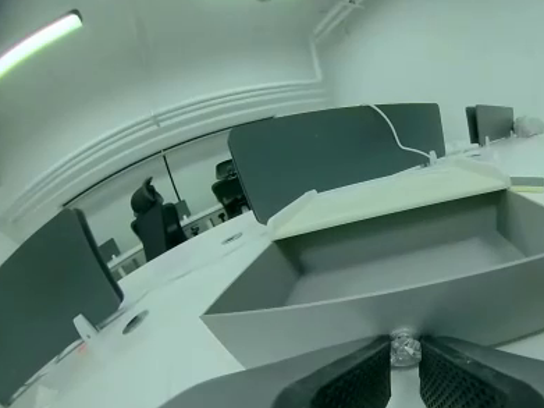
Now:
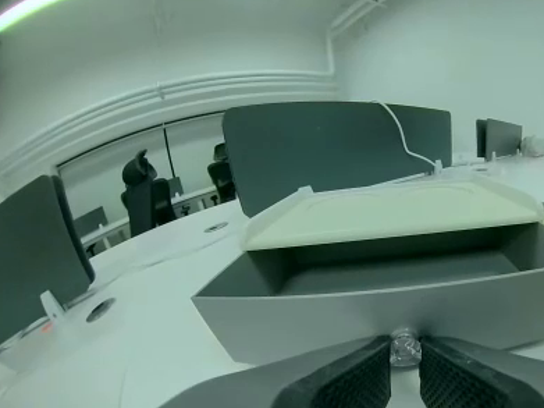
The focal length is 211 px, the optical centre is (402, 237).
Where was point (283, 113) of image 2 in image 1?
[282, 126]
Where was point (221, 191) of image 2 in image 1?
[228, 208]
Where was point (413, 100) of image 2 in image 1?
[402, 98]
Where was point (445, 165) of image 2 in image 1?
[439, 155]
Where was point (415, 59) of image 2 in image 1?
[399, 55]
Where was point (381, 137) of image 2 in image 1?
[375, 136]
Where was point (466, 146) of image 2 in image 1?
[459, 135]
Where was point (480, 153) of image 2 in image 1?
[473, 140]
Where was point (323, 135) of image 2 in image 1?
[321, 142]
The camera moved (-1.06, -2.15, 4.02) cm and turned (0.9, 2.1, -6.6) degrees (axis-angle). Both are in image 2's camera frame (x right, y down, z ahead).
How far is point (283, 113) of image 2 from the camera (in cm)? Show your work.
Match in image 1: (282, 126)
Lens distortion: too large to triangulate
Estimated depth ≈ 40.3 cm
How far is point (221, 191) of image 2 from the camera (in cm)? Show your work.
Match in image 1: (228, 208)
Lens distortion: too large to triangulate
Estimated depth ≈ 201.3 cm
